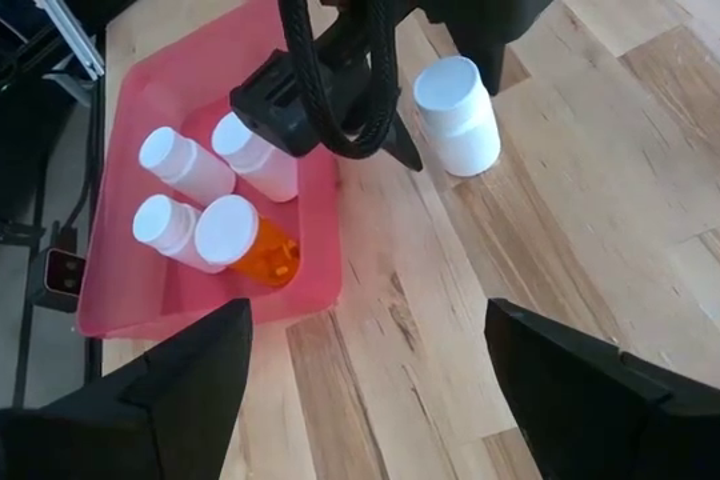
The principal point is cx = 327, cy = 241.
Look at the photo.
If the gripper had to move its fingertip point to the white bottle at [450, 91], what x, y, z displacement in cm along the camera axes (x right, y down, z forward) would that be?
(5.0, -9.7, 11.7)
